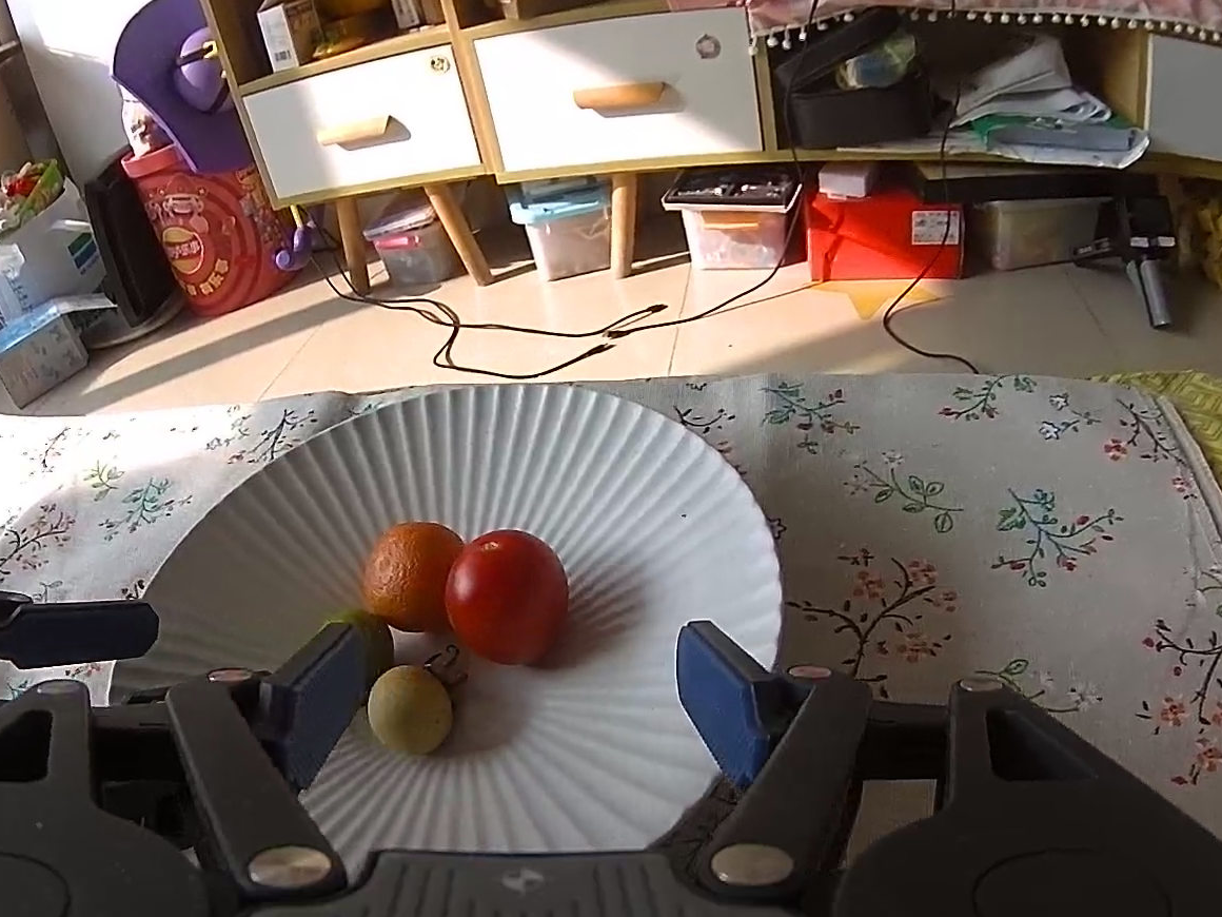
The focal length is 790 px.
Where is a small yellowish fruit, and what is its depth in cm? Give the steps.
Position in the image: (413, 709)
Endpoints: (377, 680), (441, 744)
Apparent size = sqrt((441 - 377)^2 + (744 - 680)^2) = 91 px
Actual size: about 2.6 cm
Distance from the camera = focal length * actual size / apparent size = 790 * 2.6 / 91 = 22.6 cm
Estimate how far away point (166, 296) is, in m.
1.434
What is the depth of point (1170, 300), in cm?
75.4
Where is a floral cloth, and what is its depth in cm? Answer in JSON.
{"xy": [1001, 530], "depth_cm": 23.5}
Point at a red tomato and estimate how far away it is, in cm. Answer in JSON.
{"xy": [508, 596], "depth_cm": 22.3}
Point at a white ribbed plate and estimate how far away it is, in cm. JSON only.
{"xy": [632, 477], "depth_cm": 25.9}
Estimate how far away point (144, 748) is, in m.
0.079
